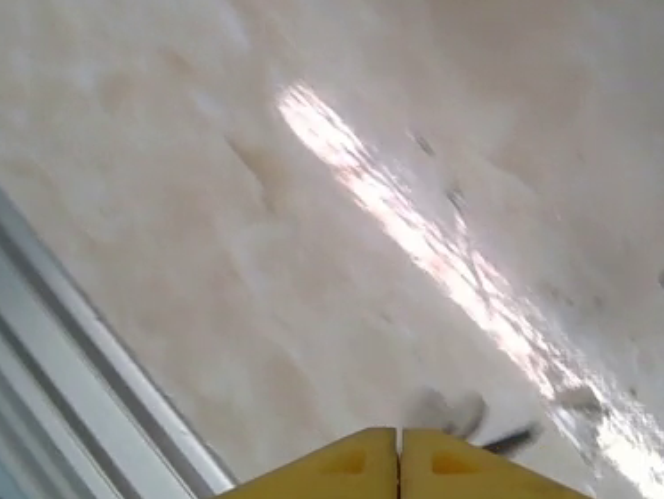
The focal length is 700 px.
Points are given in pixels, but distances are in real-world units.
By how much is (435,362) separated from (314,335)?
38 millimetres

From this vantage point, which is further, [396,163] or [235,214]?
[235,214]

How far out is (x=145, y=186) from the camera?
230mm

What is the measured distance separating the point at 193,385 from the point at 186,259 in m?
0.042

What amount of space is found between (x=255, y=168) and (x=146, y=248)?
5.3cm

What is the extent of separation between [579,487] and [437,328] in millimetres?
53

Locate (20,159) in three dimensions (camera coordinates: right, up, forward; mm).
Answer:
(-111, 33, 259)

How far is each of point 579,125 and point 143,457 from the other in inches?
7.32

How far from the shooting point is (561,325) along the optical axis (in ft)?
0.556

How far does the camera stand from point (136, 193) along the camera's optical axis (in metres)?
0.233

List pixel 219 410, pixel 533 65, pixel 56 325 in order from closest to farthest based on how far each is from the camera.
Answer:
pixel 533 65 < pixel 219 410 < pixel 56 325

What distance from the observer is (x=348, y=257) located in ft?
0.645

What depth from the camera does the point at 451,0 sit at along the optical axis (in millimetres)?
167

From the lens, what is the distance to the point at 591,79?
154 mm

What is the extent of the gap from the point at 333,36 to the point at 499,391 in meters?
0.103

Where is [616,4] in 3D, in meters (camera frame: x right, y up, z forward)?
(0.064, 0.055, 0.148)

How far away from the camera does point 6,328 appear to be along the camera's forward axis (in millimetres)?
282

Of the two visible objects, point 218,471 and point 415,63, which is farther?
point 218,471

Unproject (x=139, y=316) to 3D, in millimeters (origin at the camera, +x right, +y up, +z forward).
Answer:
(-64, -22, 243)

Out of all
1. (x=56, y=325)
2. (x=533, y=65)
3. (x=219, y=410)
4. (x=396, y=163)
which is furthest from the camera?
(x=56, y=325)

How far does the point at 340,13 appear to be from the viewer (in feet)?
0.601

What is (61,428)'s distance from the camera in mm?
275

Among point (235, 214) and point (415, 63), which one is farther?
point (235, 214)
